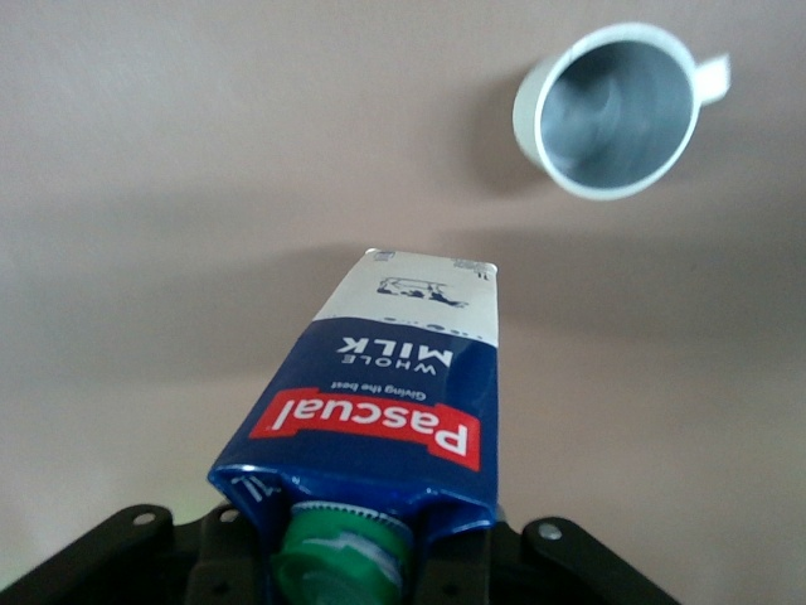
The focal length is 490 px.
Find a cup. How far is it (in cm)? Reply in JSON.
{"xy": [606, 112], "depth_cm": 33.2}
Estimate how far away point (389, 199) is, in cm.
36.5
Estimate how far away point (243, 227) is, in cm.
37.9
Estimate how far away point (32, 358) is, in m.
0.436
